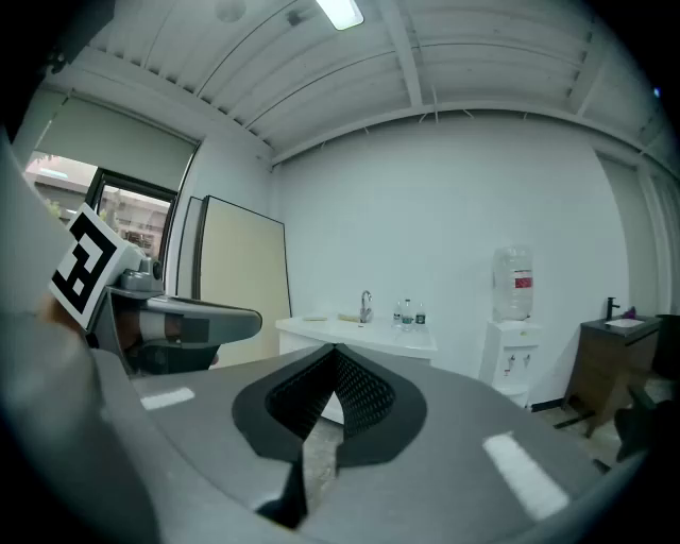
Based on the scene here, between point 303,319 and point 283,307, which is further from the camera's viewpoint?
point 283,307

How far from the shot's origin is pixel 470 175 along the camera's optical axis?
996 millimetres

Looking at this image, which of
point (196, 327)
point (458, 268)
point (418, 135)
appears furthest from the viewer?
point (418, 135)

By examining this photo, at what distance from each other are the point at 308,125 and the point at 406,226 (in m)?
1.689

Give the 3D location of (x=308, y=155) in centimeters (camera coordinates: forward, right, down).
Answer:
(179.7, -41.5, -147.1)

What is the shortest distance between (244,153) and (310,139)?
2.877 feet

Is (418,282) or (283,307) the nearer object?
(418,282)

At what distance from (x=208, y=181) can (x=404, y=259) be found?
2.018 metres

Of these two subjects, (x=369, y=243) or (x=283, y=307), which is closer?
(x=369, y=243)

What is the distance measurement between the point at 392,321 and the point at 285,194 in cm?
190.5

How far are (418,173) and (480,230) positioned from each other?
70.1 cm

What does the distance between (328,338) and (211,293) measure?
37.63 inches

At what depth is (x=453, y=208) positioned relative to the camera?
1063mm

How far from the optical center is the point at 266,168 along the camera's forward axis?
1.944m

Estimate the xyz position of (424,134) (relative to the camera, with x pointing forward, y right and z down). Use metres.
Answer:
(1.181, 0.814, -1.317)

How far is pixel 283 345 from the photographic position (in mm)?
1120

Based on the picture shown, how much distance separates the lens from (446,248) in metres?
1.075

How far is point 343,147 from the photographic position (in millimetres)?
1573

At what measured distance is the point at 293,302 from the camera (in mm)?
1697

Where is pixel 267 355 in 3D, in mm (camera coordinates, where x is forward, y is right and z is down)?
(1324, -690, 806)

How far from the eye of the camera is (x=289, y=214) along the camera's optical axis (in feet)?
6.003

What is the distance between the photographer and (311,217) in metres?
1.668

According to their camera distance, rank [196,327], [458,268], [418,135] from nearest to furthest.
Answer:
[196,327], [458,268], [418,135]
